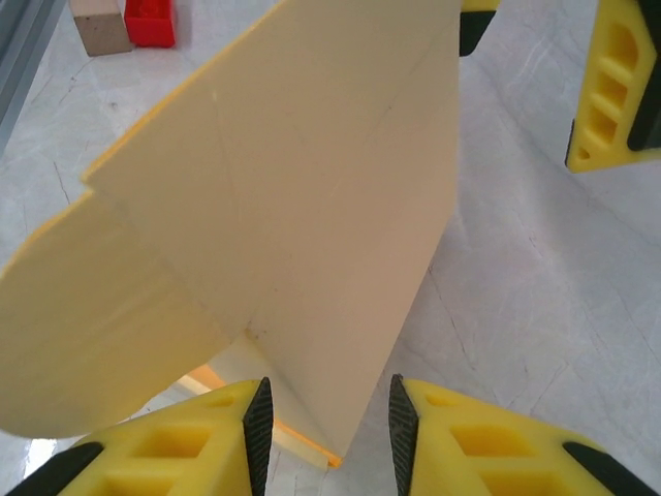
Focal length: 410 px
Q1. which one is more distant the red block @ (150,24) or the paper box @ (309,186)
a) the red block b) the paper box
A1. a)

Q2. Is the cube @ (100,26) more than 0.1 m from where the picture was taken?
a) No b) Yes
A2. b)

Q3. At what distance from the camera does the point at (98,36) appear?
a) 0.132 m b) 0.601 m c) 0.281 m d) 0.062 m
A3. c)

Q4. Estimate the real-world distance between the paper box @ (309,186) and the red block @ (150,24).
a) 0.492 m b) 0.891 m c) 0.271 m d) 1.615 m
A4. c)

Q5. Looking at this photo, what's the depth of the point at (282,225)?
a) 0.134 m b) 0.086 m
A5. b)

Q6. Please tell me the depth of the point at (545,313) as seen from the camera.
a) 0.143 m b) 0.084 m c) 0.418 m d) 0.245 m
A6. d)

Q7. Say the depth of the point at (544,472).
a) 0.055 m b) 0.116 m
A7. a)

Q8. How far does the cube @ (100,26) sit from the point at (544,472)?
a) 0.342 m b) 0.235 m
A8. a)

